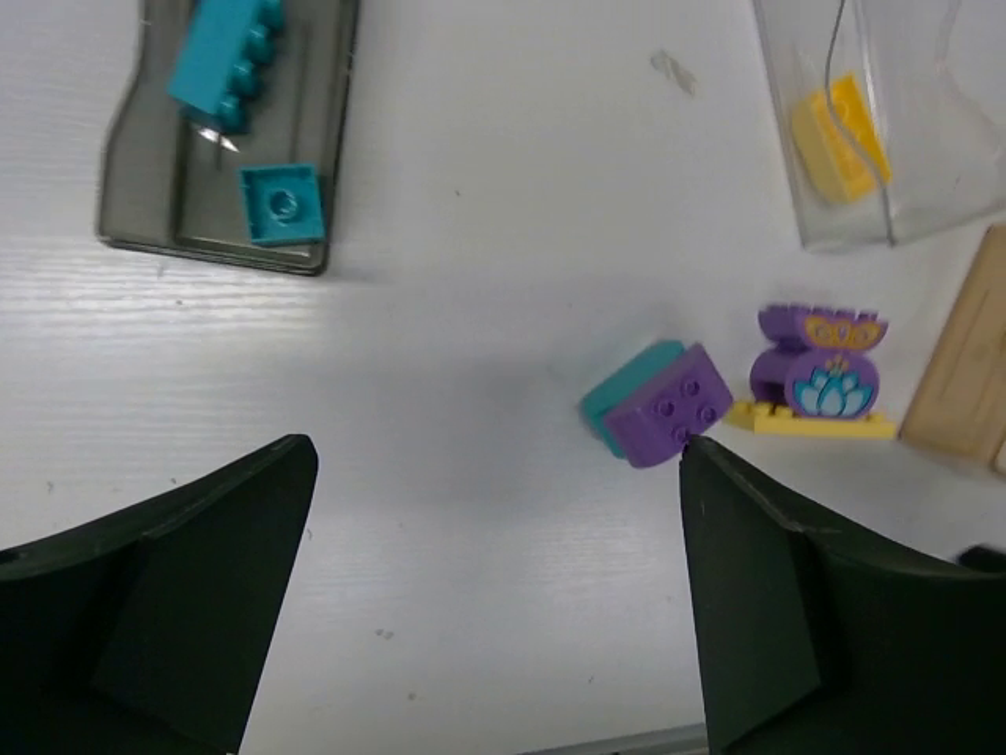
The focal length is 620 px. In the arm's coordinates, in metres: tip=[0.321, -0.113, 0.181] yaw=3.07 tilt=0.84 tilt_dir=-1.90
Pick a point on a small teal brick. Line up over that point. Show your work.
Small teal brick: at (228, 43)
Spot straight below the gripper: (402, 389)
Gap right in the picture ≈ -0.072 m
Gap up in the picture ≈ 0.144 m
Picture right, in the arm's axes = (cos(yaw), sin(yaw)) = (cos(3.07), sin(3.07)) = (-0.997, 0.072)
Picture up, in the arm's axes = (-sin(yaw), cos(yaw)) = (-0.072, -0.997)
Move = gap right × picture right + gap up × picture up = -0.072 × (-0.997, 0.072) + 0.144 × (-0.072, -0.997) = (0.061, -0.149) m
New position = tip + move = (0.321, -0.113) + (0.061, -0.149) = (0.382, -0.262) m
Length of the move = √(0.061² + (-0.149)²) = 0.161 m
Lined up before the move (within 0.02 m)? 0.161 ≥ 0.02, so no
